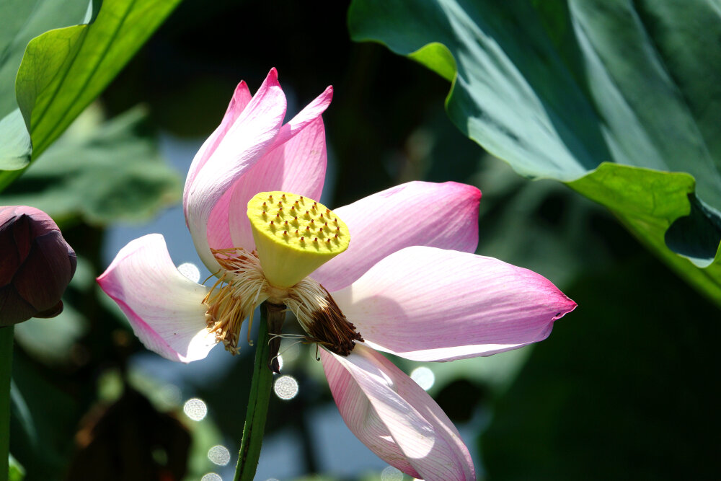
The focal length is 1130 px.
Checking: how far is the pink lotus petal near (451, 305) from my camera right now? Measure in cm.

40.6

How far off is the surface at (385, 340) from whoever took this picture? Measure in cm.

42.3

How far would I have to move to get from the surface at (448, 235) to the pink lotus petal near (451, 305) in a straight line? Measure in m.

0.046

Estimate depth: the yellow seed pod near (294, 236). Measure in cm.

40.8

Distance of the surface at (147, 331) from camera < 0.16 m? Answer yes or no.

No

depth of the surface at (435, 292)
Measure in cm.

40.9

